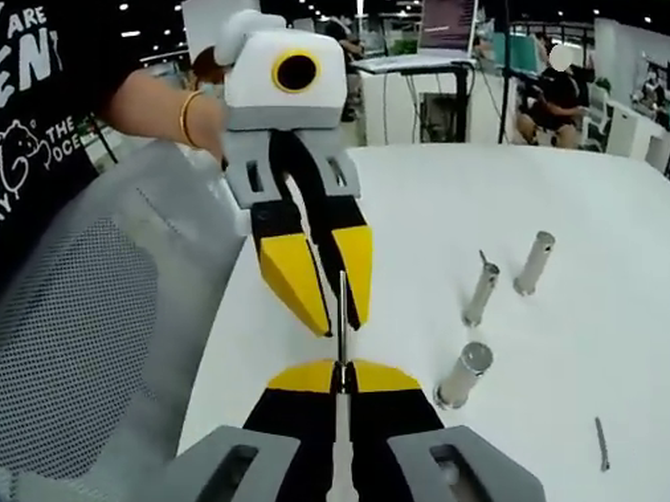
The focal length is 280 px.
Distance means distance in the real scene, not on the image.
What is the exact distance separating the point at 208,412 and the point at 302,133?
0.724 ft

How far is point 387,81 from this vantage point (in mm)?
1687

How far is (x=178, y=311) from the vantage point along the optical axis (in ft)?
0.876

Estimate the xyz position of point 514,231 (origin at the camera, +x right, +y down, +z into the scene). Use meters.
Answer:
(0.226, -0.022, 0.302)

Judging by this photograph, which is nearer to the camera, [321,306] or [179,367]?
[321,306]

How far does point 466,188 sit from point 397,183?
10.8cm

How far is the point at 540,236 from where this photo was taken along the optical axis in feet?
0.646

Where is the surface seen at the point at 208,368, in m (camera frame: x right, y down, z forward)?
(-0.108, 0.103, 0.210)

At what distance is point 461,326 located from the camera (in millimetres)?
219

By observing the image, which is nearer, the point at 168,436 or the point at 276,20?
the point at 276,20

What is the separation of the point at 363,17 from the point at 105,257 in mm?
5361

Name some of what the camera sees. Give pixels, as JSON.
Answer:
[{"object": "thin cotter pin", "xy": [340, 342]}, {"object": "mesh chair", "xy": [61, 351]}]

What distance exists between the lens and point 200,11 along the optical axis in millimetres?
2508

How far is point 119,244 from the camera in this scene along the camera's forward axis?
0.214 metres

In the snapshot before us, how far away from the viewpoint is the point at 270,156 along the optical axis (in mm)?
159

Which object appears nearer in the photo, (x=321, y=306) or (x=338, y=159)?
(x=321, y=306)

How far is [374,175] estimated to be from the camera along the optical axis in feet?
1.459

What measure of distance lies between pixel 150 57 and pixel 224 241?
211.40 inches
